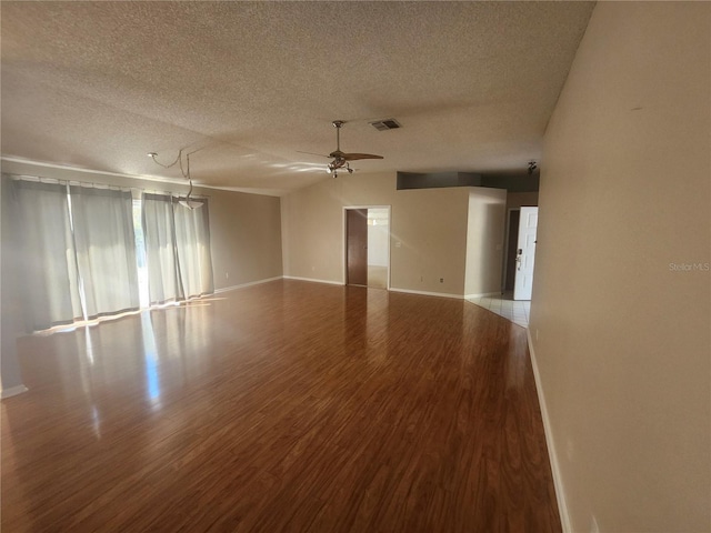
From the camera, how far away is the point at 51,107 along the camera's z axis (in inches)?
104

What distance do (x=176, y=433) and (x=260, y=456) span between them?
28.7 inches

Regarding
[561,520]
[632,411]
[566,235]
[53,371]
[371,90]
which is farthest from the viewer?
[53,371]

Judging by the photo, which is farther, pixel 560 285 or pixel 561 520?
pixel 560 285

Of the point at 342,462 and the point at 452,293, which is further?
the point at 452,293

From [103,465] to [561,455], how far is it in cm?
280

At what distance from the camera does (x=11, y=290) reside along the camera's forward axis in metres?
3.54

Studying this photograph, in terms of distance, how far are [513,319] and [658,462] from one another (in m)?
4.51

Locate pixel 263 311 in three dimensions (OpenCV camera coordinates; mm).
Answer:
(-1689, 829, 5340)

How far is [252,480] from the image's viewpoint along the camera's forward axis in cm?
174

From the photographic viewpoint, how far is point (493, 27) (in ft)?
5.54

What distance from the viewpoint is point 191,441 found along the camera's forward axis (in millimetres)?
2059

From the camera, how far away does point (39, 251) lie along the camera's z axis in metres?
3.97

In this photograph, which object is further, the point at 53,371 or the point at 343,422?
the point at 53,371

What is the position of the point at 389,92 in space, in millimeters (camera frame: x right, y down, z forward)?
(295, -1513, 2521)

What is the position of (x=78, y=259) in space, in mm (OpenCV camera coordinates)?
(-4177, -109, 4367)

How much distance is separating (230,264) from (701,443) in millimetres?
7396

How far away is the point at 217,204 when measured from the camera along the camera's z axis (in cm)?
652

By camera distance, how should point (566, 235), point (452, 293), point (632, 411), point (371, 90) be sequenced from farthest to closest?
1. point (452, 293)
2. point (371, 90)
3. point (566, 235)
4. point (632, 411)

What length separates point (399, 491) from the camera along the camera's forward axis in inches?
65.4

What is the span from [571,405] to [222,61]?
3.07 metres

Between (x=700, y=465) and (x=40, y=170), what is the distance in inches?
249

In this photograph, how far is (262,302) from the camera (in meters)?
5.96
